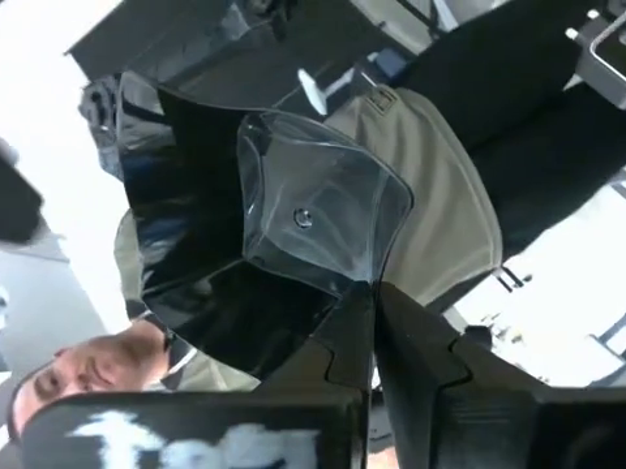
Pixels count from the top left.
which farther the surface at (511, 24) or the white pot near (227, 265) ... Not in this picture.
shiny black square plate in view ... 1.
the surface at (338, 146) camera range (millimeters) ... 124
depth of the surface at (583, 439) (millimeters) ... 33
